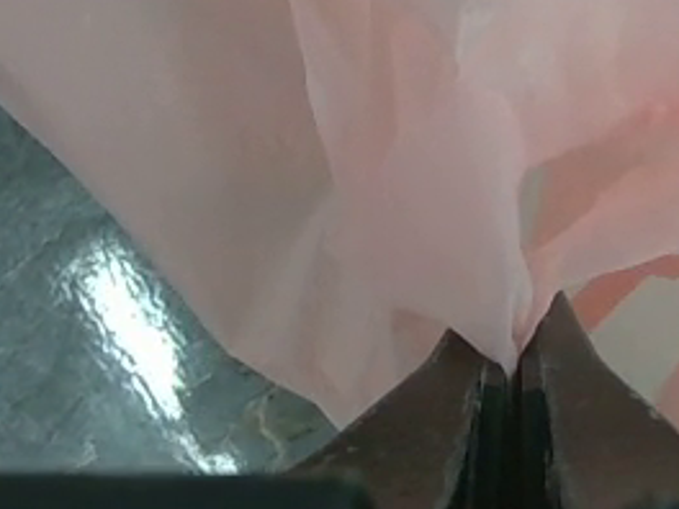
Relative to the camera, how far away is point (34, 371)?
32.5 cm

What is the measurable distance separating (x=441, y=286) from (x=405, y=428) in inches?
1.53

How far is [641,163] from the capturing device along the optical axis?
0.138m

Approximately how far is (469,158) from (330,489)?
0.306ft

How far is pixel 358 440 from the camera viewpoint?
0.090 meters

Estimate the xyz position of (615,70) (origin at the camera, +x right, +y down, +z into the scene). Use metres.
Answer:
(0.038, -0.025, 0.135)

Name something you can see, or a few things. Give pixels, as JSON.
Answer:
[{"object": "film", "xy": [513, 322]}]

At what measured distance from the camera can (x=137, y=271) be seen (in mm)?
325

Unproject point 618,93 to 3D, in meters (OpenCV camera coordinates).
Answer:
(0.039, -0.022, 0.136)

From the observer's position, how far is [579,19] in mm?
132

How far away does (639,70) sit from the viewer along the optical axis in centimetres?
13.5

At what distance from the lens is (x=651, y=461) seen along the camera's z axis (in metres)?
0.081

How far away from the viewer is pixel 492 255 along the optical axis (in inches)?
4.77
